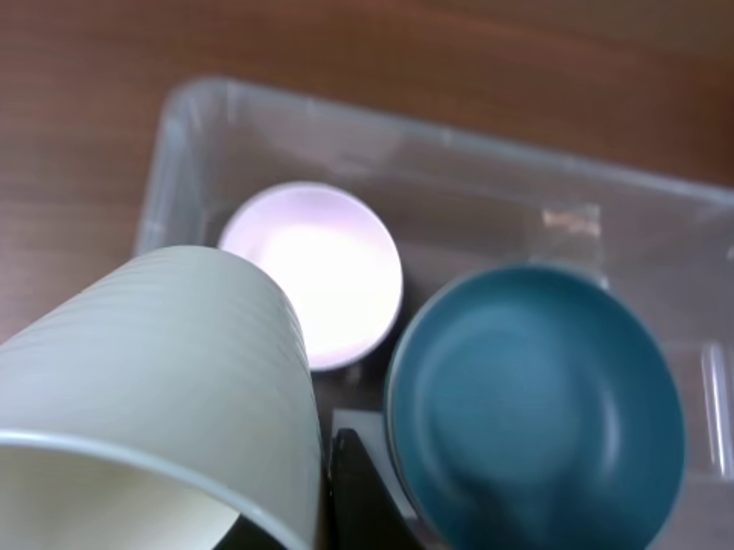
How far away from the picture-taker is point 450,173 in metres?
0.32

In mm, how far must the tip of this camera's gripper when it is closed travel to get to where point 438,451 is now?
271

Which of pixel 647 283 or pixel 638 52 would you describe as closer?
pixel 647 283

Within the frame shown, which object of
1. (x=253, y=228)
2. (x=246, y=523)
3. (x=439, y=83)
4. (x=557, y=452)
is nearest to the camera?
(x=246, y=523)

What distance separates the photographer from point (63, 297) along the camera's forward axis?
33.1cm

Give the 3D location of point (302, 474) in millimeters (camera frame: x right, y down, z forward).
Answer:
(-10, 29, 71)

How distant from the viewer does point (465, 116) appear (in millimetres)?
465

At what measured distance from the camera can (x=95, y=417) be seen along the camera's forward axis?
5.4 cm

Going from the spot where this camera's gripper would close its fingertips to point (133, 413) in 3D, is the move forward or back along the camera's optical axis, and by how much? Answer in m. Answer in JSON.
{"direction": "back", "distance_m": 0.037}

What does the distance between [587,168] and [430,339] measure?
146 mm

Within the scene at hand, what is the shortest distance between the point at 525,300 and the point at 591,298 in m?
0.04

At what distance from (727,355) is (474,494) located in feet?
0.63

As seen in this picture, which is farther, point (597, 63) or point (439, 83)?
point (597, 63)

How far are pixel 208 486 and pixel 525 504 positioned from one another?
0.35m

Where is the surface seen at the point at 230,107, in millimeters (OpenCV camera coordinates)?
(-73, -89, 260)

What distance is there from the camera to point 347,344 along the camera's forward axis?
32.2cm

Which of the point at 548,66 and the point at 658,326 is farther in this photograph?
the point at 548,66

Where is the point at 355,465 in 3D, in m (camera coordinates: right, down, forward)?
(-0.002, 0.029, 0.076)

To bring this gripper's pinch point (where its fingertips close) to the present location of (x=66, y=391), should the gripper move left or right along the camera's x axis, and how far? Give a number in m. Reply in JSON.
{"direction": "left", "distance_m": 0.028}

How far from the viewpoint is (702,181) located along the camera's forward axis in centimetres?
52.8

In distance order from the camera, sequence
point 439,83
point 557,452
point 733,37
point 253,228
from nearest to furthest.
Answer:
point 253,228 < point 557,452 < point 439,83 < point 733,37

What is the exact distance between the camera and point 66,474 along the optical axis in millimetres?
101

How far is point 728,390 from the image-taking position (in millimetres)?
343

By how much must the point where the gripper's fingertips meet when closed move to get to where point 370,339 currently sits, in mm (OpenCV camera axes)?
(11, 8, 224)

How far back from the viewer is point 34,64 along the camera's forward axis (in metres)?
0.36

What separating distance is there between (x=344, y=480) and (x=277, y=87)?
402 mm

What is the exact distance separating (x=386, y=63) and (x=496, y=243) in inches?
7.56
